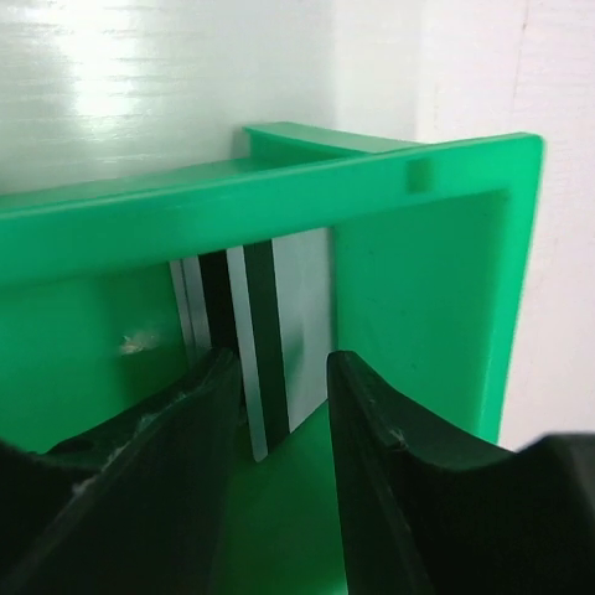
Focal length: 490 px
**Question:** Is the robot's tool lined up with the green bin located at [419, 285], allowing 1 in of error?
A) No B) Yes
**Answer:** A

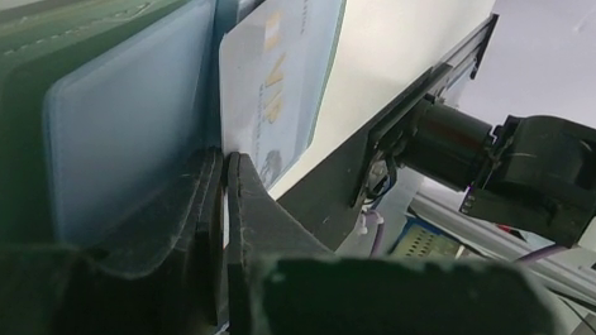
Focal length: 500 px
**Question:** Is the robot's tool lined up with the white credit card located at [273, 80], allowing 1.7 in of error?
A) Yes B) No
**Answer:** A

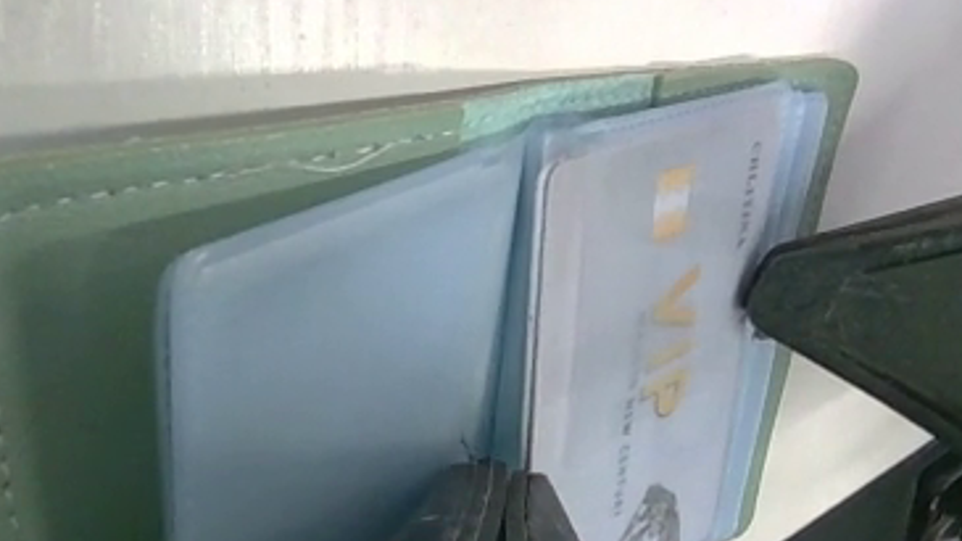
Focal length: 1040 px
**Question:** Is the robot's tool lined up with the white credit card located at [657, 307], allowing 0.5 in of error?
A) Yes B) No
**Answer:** B

